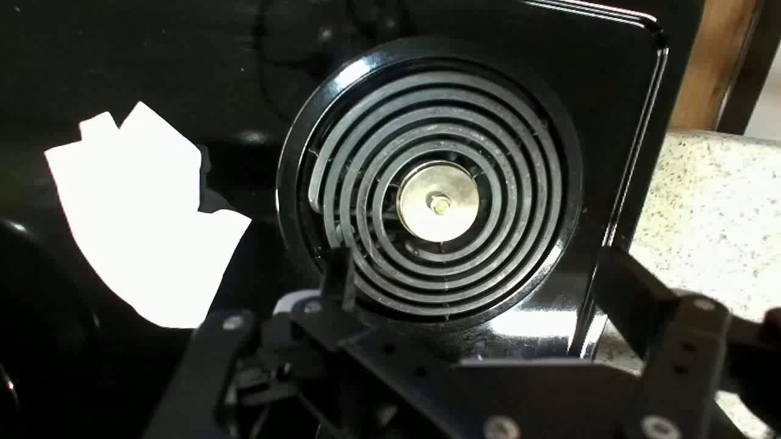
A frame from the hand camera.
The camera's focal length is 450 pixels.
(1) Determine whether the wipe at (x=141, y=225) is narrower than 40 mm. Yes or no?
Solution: no
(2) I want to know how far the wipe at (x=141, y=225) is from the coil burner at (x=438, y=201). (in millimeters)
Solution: 218 mm
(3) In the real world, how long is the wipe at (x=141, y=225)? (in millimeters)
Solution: 153 mm
